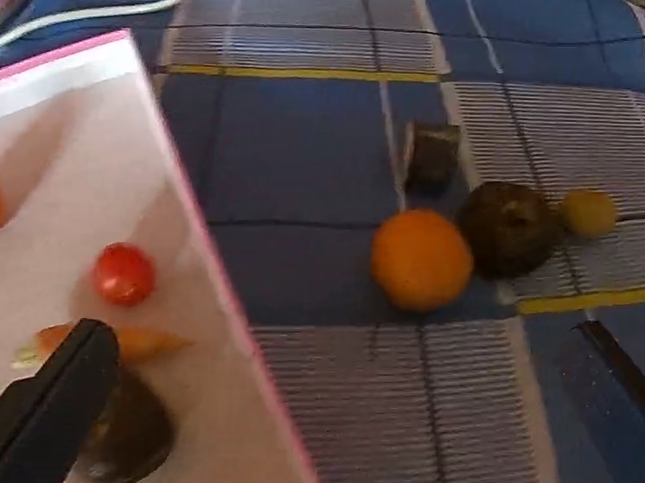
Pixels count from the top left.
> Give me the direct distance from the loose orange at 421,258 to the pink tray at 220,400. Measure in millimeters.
90 mm
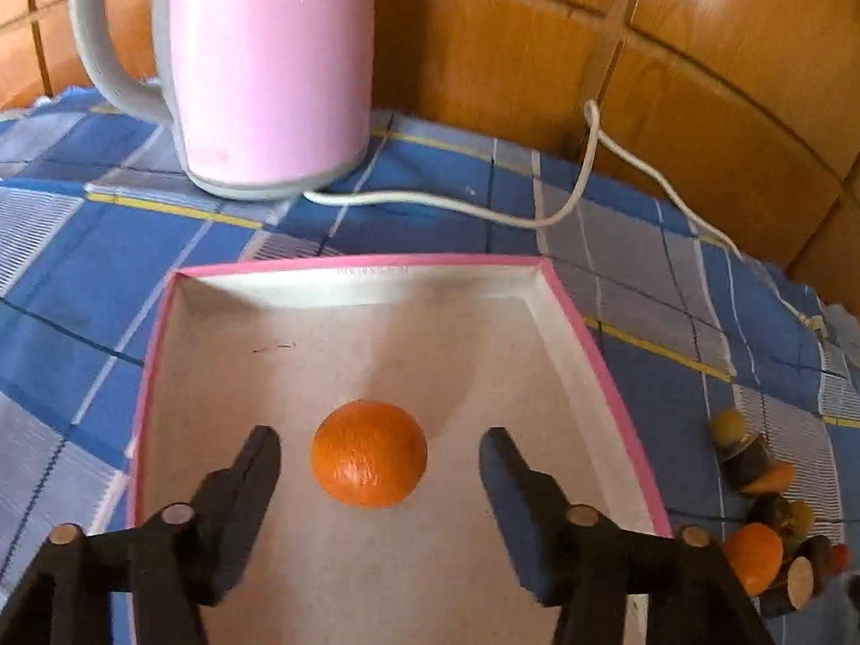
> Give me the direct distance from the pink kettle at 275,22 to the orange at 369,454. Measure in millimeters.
211 mm
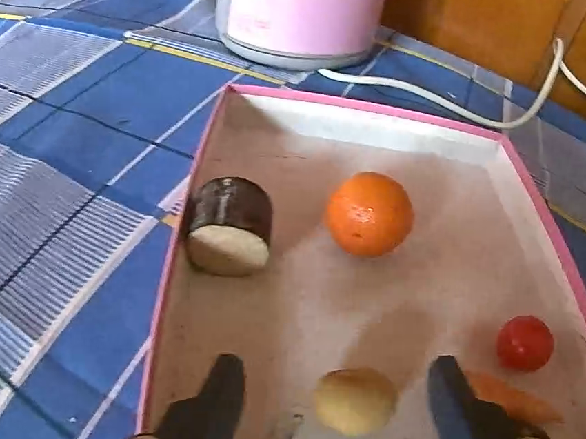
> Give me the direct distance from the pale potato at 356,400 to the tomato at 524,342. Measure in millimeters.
81 mm
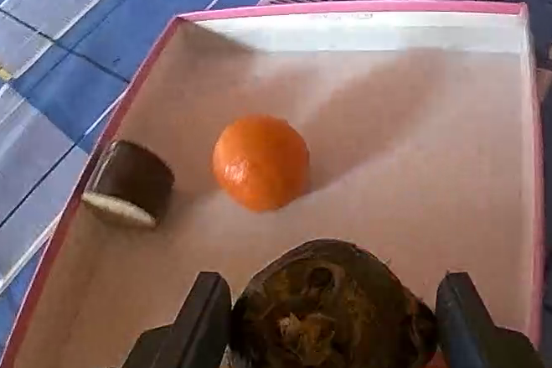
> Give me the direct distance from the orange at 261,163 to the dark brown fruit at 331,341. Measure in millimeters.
96 mm
